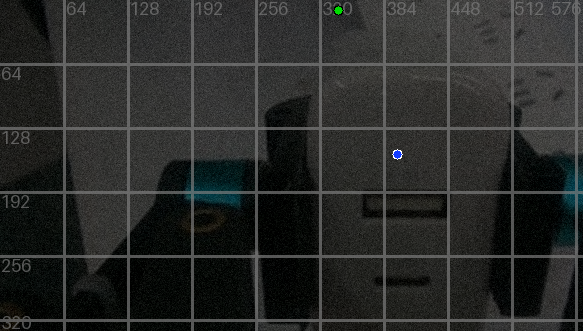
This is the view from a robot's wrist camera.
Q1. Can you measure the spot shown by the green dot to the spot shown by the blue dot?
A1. 253 millimeters

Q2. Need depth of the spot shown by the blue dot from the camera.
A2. 87 millimeters

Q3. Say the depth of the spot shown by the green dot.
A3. 321 millimeters

